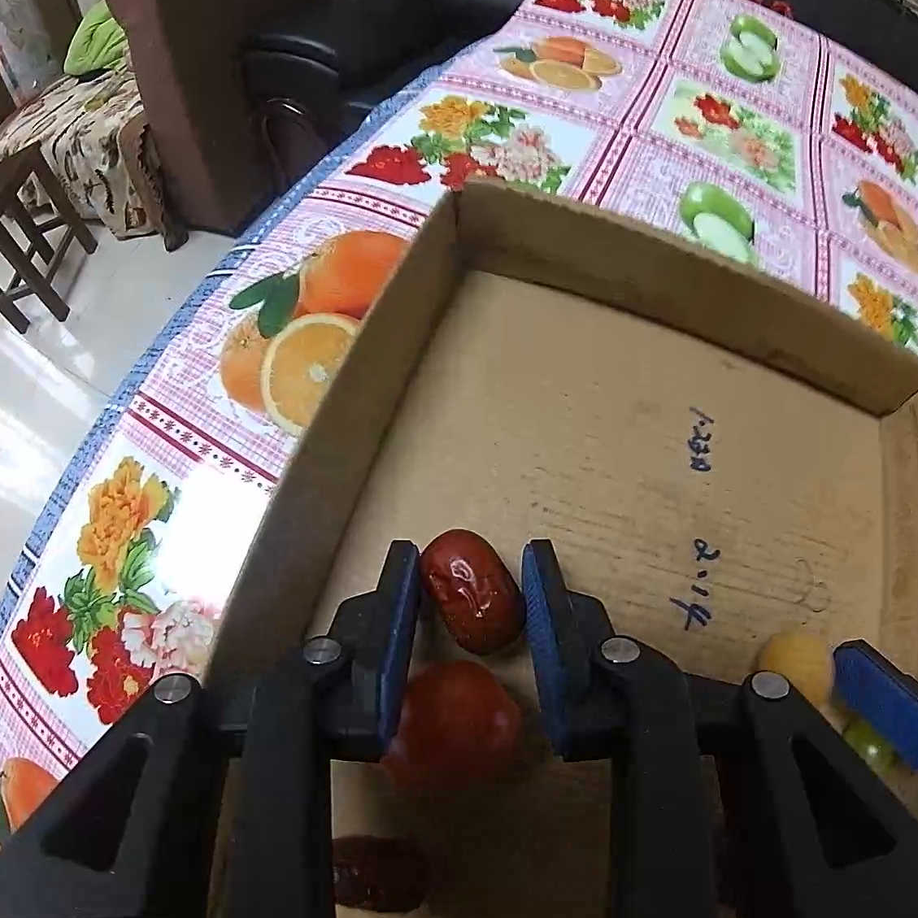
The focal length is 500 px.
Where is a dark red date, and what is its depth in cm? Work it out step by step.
Position in the image: (471, 601)
Edges: (436, 612), (509, 570)
Size in pixels = √((509 - 436)² + (612 - 570)²) = 84 px
Physical size ≈ 2.0 cm
Depth = focal length × physical size / size in pixels = 500 × 2.0 / 84 = 11.9 cm
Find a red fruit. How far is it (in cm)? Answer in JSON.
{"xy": [453, 723], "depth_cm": 9.2}
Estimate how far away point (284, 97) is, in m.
0.93
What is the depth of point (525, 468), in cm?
14.7
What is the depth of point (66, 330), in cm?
113.6
